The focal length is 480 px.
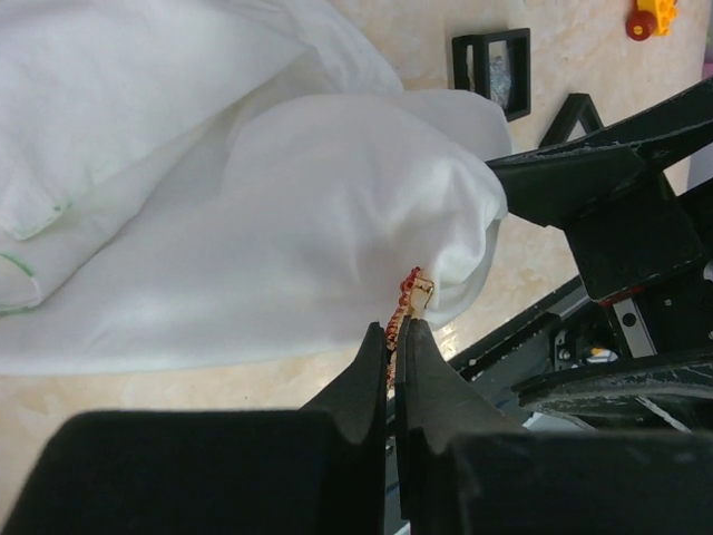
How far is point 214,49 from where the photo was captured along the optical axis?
0.241 m

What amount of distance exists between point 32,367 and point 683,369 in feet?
0.876

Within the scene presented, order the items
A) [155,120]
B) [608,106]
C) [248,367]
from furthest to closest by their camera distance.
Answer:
1. [608,106]
2. [248,367]
3. [155,120]

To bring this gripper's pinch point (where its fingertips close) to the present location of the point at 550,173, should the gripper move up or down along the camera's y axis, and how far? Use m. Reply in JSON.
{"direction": "up", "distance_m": 0.055}

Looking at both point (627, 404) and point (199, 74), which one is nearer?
point (627, 404)

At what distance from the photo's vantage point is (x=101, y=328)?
24.1 centimetres

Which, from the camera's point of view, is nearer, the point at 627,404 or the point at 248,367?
the point at 627,404

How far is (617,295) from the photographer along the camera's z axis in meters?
0.198

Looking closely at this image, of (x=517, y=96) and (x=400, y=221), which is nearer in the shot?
(x=400, y=221)

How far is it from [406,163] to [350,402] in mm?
111

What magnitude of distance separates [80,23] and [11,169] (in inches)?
2.59

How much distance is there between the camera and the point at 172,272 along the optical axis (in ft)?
0.807

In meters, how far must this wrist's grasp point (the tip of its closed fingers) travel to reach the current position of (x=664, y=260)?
0.119

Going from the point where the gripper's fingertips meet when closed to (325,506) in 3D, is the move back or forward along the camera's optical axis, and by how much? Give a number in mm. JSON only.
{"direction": "back", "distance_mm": 115}

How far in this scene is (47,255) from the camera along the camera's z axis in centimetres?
23.1

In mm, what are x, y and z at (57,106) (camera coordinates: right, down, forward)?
(-123, -66, 209)

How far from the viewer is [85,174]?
0.226 meters

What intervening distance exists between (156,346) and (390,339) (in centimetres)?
16.0

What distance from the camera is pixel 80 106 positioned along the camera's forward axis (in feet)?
0.703

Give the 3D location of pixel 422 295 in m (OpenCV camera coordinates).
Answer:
(0.022, 0.009, 0.156)

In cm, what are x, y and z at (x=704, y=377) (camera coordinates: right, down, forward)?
(10.2, 3.2, 13.0)

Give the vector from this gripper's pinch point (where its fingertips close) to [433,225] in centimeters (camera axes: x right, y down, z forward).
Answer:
(1.5, -3.5, 2.6)

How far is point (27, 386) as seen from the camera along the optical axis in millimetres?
271

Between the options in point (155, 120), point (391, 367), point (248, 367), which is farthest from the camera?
point (248, 367)

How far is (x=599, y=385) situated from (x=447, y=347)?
32.7cm

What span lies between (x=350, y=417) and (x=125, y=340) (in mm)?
200

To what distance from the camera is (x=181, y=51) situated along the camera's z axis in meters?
0.233
